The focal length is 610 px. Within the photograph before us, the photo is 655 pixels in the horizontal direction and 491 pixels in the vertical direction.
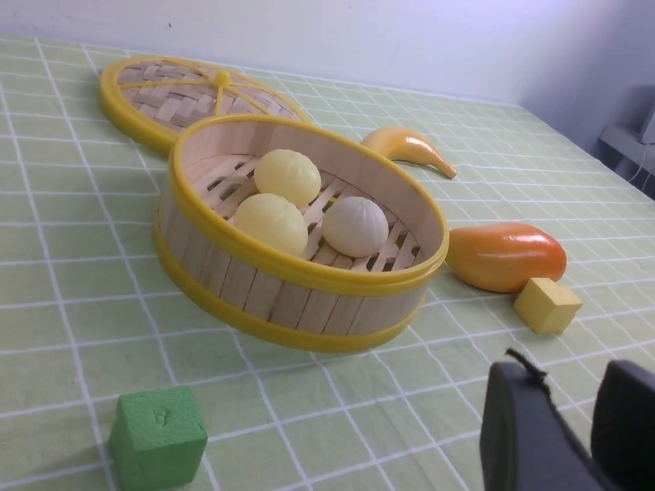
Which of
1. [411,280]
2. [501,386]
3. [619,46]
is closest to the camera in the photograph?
[501,386]

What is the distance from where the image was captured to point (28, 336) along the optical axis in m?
0.342

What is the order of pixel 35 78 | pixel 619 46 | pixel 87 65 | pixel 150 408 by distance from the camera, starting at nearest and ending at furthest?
pixel 150 408 < pixel 35 78 < pixel 87 65 < pixel 619 46

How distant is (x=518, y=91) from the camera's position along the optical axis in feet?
3.622

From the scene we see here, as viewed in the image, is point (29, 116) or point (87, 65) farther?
point (87, 65)

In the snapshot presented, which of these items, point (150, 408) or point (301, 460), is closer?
point (150, 408)

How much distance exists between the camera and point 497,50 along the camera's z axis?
1.013 metres

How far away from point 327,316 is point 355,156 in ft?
0.648

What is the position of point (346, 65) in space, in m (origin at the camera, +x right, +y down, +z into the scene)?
(0.028, -0.257, 0.882)

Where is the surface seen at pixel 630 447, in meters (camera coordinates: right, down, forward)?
(0.049, 0.033, 0.100)

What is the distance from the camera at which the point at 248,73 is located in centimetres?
78.2

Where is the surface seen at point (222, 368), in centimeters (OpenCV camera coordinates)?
(-6.3, 7.5, 37.3)

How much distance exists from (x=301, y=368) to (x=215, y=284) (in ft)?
0.255

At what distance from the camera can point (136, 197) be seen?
48.0cm

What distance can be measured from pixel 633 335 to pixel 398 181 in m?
0.270

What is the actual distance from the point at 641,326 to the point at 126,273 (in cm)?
48.3

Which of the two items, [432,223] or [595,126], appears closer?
[432,223]

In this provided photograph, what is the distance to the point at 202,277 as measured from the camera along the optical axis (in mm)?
403

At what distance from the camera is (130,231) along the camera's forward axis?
0.445 meters

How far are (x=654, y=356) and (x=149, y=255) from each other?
0.451 m

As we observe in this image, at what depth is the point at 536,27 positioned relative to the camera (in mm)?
1025

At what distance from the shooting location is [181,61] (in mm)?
660

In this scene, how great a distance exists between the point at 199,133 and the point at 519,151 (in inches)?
23.44
